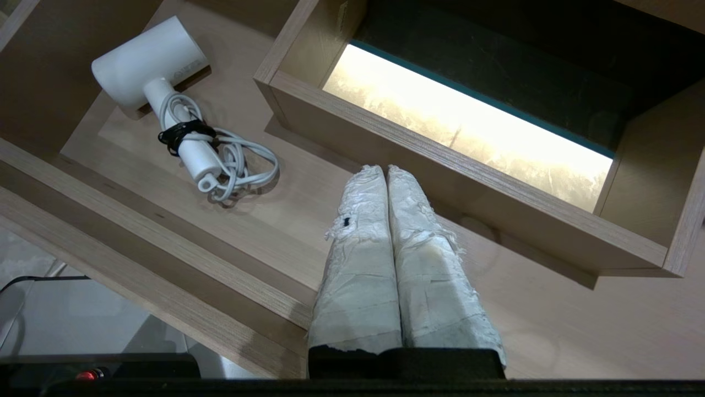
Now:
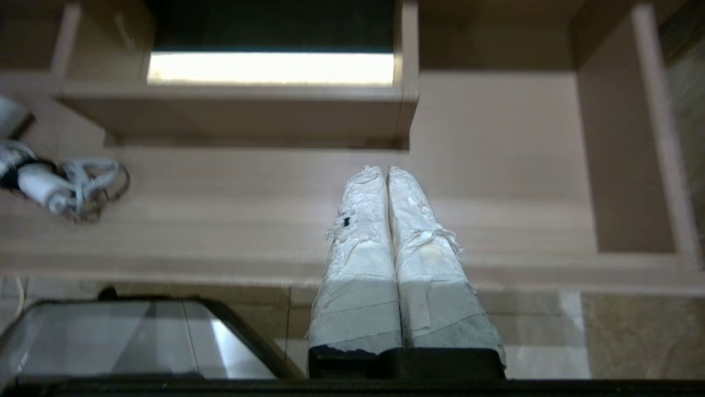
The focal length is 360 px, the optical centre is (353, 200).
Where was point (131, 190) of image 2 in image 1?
[274, 191]
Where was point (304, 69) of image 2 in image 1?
[501, 133]
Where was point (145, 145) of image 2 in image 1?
[306, 147]
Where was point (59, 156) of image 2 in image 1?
[219, 123]
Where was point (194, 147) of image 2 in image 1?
[355, 172]
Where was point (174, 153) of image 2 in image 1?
[332, 169]
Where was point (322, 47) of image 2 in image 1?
[530, 115]
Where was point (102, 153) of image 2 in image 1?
[261, 138]
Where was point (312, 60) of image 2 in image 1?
[514, 126]
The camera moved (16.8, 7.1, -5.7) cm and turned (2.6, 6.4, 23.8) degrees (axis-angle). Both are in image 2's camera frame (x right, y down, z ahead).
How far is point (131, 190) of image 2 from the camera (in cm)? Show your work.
Same point in image 1: (274, 191)
Lens distortion: small
Corrected for the turn = (274, 191) rotated by (-2.6, -6.4, -23.8) degrees = (238, 249)
Disparity in x = 238 - 131 = 107 px
Pixels from centre = 238 - 353 = -115 px
Depth = (focal length · move right - pixels from centre · move ahead) / disparity = (360 · 16.8 - (-115) · (-5.7)) / 107 = (6048 - 655.5) / 107 = 5392.5 / 107 = 50.4 cm
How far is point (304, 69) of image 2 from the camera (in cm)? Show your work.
Same point in image 1: (501, 133)
Lens distortion: small
Corrected for the turn = (501, 133) rotated by (-2.6, -6.4, -23.8) degrees = (422, 108)
Disparity in x = 422 - 304 = 118 px
Pixels from centre = 422 - 353 = 69 px
Depth = (focal length · move right - pixels from centre · move ahead) / disparity = (360 · 16.8 - 69 · (-5.7)) / 118 = (6048 - (-393.3)) / 118 = 6441.3 / 118 = 54.6 cm
